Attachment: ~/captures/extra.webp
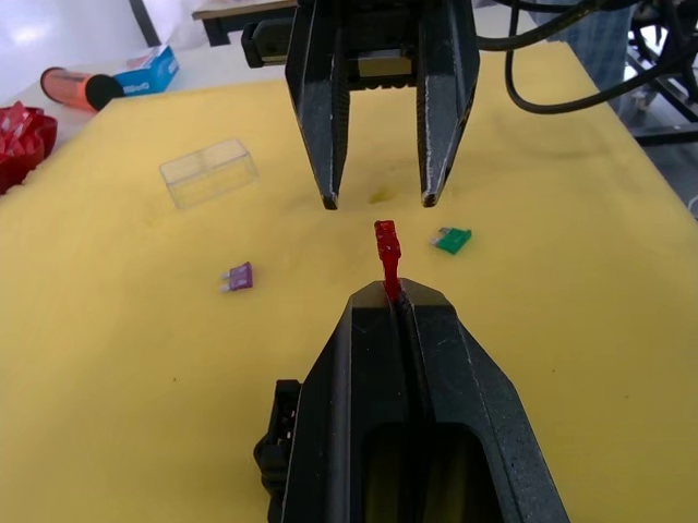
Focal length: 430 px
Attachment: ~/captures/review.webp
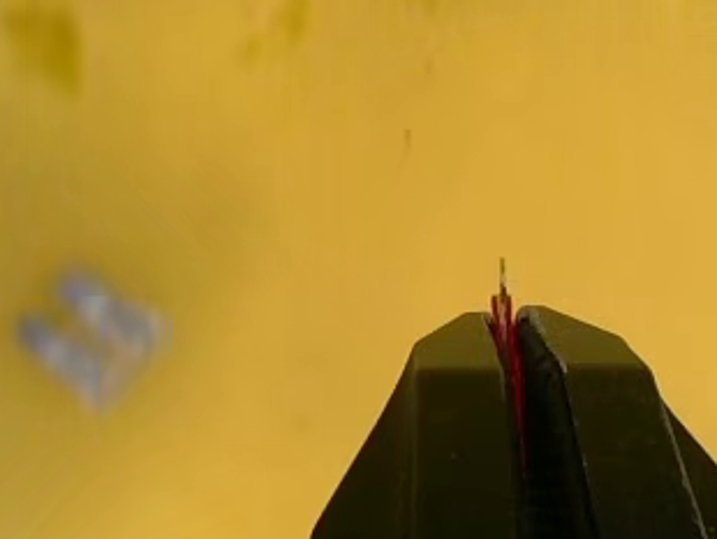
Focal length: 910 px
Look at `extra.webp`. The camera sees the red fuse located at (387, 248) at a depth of 3.8 in.
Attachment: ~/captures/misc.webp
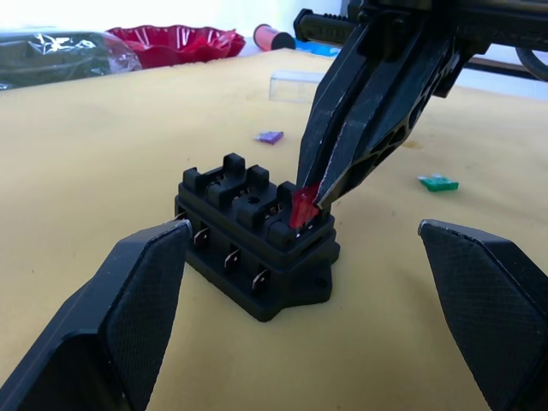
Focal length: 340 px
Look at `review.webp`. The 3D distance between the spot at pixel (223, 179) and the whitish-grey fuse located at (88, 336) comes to 1.3 in.
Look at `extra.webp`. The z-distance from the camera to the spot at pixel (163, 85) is 23.2 in.
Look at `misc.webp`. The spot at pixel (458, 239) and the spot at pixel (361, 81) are 2.4 in apart.
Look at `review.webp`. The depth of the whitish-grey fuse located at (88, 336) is 5.6 in.
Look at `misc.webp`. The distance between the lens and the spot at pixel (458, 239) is 3.4 in.
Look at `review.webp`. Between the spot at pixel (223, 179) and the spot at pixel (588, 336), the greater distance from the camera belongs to the spot at pixel (223, 179).
